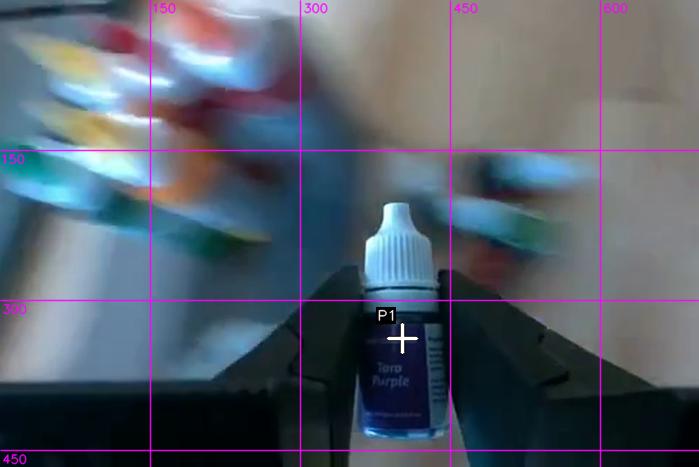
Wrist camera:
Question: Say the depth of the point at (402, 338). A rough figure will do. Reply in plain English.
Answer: It's about 87 millimeters away.

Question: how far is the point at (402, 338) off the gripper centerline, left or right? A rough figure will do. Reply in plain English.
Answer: 3 millimeters left, approximately.

